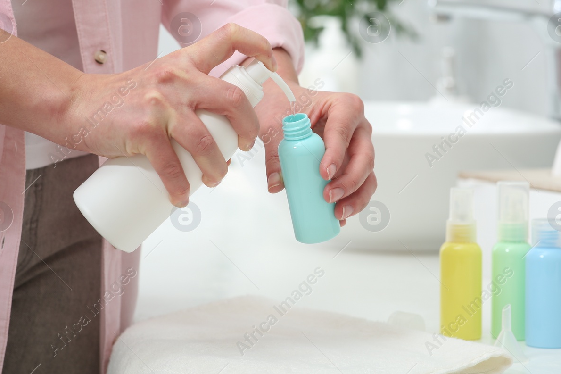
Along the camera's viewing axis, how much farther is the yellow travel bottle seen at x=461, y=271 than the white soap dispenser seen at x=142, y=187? about 140 mm
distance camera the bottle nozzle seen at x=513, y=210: about 877 mm
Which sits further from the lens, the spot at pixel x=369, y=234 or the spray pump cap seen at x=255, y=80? the spot at pixel x=369, y=234
